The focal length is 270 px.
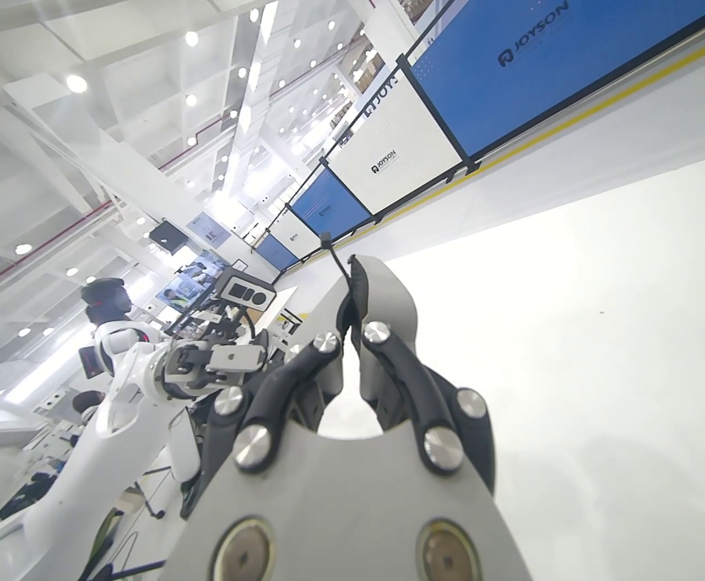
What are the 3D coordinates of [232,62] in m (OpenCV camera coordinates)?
(-2.308, -3.982, 4.571)

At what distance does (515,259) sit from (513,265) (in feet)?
0.040

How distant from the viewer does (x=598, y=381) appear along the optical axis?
0.784 ft

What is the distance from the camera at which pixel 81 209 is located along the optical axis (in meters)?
4.301

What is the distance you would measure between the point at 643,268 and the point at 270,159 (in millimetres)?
6606

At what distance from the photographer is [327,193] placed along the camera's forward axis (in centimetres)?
345.0

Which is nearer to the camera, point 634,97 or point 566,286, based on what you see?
point 566,286

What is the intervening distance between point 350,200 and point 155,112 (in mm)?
3898

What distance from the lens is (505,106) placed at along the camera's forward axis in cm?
188.5

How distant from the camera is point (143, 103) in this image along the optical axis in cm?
401.3

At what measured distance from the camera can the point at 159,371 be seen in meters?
0.275

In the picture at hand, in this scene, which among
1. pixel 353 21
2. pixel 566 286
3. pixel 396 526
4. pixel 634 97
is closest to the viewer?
pixel 396 526

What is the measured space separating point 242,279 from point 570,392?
0.375 m

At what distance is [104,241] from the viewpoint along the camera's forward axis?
15.381 ft

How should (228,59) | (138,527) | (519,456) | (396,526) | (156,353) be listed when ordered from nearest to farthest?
1. (396,526)
2. (519,456)
3. (156,353)
4. (138,527)
5. (228,59)

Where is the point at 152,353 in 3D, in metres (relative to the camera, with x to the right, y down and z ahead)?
(-0.248, 0.094, 0.297)

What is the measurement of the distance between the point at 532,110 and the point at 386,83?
3.823ft

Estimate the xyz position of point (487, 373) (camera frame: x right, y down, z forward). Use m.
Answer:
(0.168, 0.125, 0.319)

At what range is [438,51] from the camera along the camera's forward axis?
1814 mm

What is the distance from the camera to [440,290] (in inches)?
19.80

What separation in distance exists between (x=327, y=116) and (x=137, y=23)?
339.0cm

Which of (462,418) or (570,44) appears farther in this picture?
(570,44)

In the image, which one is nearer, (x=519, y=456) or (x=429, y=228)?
(x=519, y=456)
